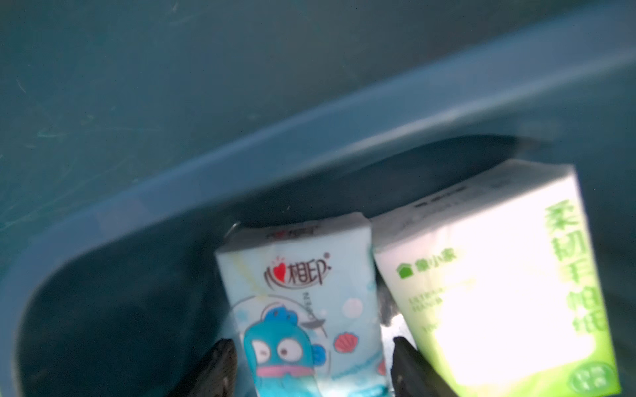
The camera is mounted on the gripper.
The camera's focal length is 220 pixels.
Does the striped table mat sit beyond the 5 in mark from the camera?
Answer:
No striped table mat visible
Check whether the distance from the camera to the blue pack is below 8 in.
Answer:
Yes
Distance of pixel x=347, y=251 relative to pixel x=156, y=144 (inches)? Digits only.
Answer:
3.7
